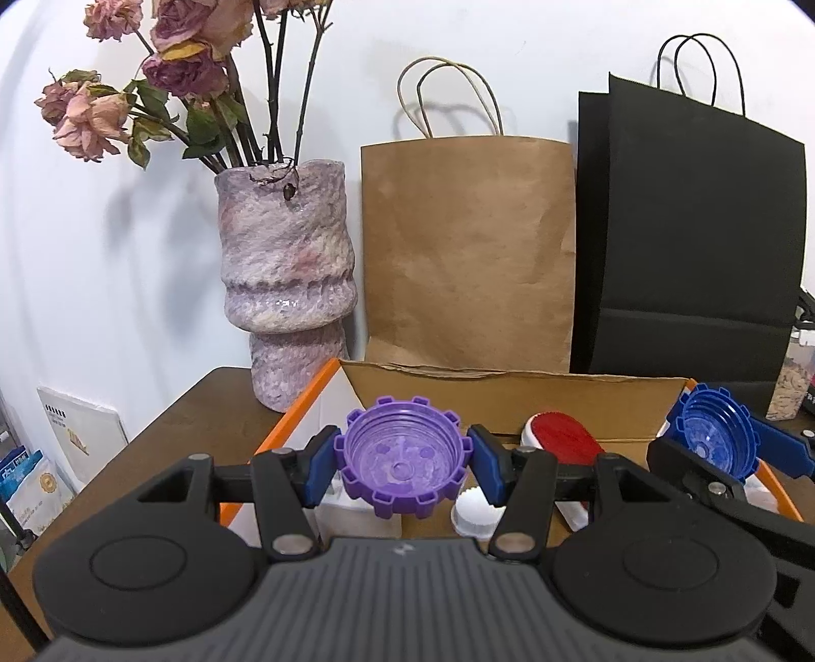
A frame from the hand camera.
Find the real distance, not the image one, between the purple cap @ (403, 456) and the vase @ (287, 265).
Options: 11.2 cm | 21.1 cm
21.1 cm
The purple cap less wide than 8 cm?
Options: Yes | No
Yes
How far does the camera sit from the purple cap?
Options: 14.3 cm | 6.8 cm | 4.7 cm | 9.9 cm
14.3 cm
